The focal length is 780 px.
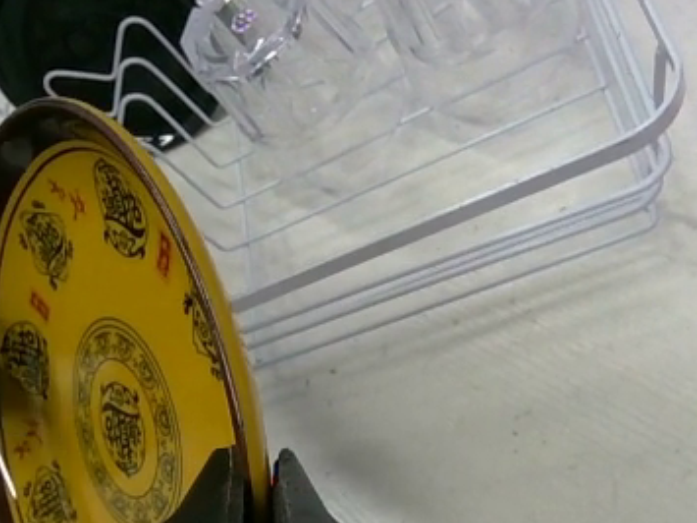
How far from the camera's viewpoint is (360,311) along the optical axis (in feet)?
1.319

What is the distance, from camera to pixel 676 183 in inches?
13.83

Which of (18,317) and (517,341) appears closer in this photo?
(18,317)

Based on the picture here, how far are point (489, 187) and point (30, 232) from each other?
9.89 inches

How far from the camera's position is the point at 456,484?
0.342 metres

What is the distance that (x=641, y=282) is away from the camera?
341 millimetres

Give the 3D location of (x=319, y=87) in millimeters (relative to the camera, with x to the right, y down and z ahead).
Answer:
(-15, -80, 372)

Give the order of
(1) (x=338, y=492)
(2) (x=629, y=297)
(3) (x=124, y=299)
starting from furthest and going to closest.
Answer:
(1) (x=338, y=492) > (2) (x=629, y=297) > (3) (x=124, y=299)

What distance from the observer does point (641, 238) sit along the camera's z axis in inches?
13.73

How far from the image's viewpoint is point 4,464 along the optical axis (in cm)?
21.7

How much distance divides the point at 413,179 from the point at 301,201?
0.069m

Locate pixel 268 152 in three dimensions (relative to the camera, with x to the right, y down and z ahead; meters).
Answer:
(-0.050, -0.066, 0.478)

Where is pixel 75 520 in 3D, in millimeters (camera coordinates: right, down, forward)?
(-75, 71, 200)

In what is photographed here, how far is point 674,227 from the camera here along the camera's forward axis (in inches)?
13.54

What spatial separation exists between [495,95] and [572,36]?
0.144 feet

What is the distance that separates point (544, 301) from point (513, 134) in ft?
0.297

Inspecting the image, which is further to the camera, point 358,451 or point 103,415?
point 358,451

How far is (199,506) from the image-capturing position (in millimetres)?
108

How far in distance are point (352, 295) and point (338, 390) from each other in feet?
0.166

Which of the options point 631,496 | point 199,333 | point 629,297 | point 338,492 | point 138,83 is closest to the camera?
point 199,333

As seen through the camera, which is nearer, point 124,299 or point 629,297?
point 124,299

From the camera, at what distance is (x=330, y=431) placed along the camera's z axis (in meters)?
0.382

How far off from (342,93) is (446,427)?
0.549ft
